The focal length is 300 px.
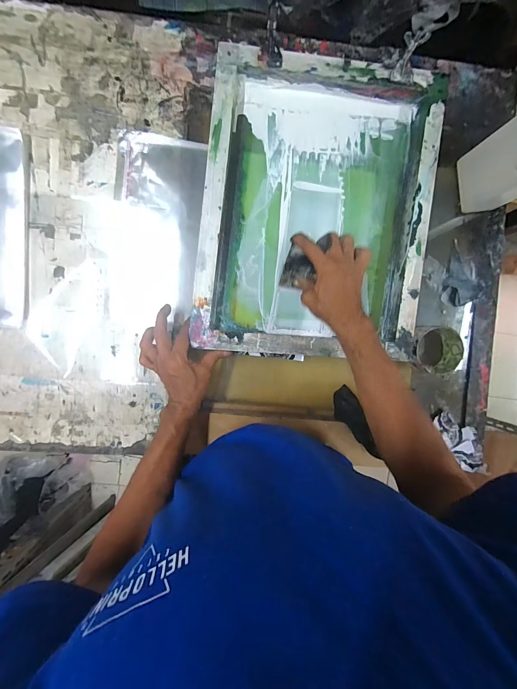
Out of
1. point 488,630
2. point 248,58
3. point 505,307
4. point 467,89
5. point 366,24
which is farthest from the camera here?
point 505,307

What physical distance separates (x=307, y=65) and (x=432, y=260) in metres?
0.371

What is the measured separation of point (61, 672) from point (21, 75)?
0.717 metres

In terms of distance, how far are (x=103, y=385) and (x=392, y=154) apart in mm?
624

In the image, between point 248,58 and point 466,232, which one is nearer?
point 248,58

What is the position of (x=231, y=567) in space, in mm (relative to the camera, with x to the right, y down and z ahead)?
(-17, 142, 190)

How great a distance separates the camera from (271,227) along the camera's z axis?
0.503 m

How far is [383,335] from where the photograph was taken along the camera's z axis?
522 millimetres

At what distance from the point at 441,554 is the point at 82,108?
0.702 metres

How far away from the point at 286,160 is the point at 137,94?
259mm

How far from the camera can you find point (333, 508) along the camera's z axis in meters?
0.230

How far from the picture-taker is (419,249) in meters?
0.485

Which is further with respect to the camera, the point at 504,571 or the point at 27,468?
the point at 27,468

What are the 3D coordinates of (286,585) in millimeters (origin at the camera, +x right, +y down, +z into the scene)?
(16, 139, 173)

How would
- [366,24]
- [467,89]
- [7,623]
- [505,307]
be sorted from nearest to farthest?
[7,623] < [467,89] < [366,24] < [505,307]

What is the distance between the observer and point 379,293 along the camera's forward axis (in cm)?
52.4

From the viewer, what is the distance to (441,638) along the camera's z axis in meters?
0.145

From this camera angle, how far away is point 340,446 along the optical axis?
525 mm

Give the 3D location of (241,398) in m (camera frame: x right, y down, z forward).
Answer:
(-0.031, 0.098, 0.548)

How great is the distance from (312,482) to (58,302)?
0.478m

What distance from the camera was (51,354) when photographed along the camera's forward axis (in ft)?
1.615

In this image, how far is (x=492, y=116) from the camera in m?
0.510

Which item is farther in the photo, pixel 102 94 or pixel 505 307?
pixel 505 307
